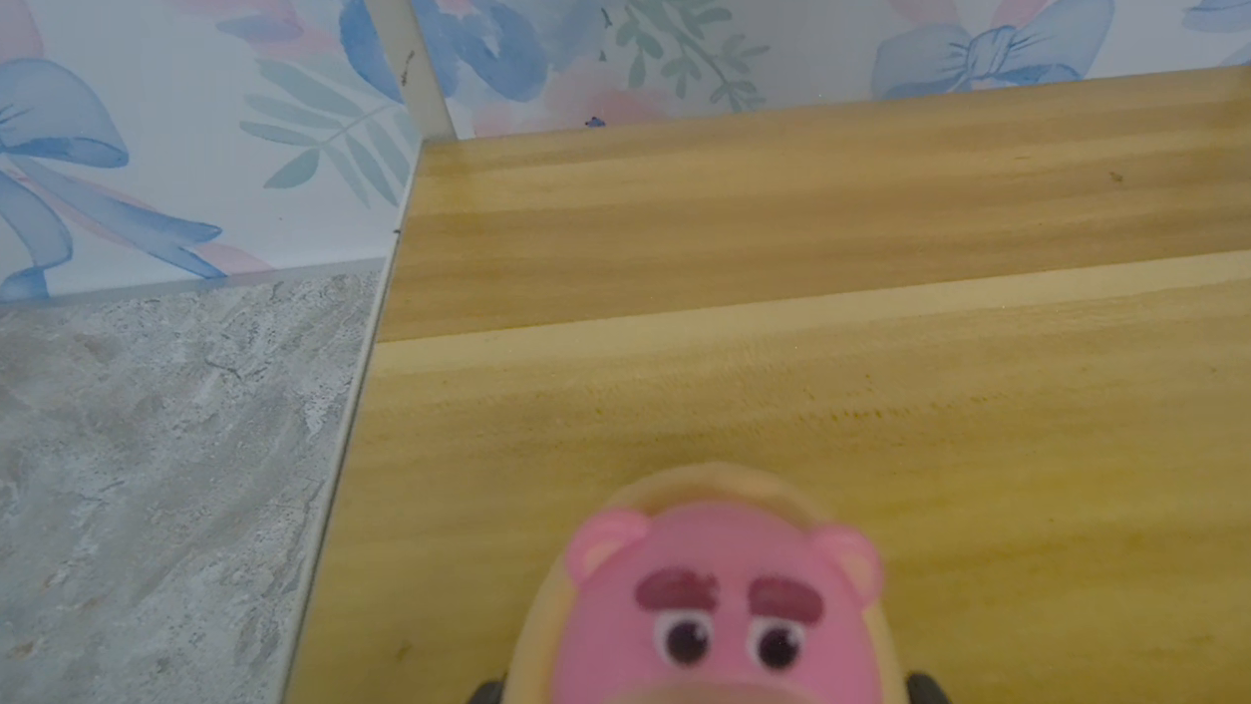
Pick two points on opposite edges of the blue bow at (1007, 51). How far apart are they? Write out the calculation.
Physical span ≈ 14.4 cm
Edge pixels: (872, 83), (1108, 28)
Apparent span = √((1108 - 872)² + (83 - 28)²) = 242 px
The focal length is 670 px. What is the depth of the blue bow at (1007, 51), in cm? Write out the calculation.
Distance from the camera = focal length · physical span / apparent span = 670 · 14.4 / 242 = 39.9 cm
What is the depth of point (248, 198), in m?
0.40
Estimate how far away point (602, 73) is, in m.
0.38
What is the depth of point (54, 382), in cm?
36.6
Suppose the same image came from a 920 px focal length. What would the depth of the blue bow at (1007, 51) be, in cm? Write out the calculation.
Distance from the camera = focal length · physical span / apparent span = 920 · 14.4 / 242 = 54.7 cm
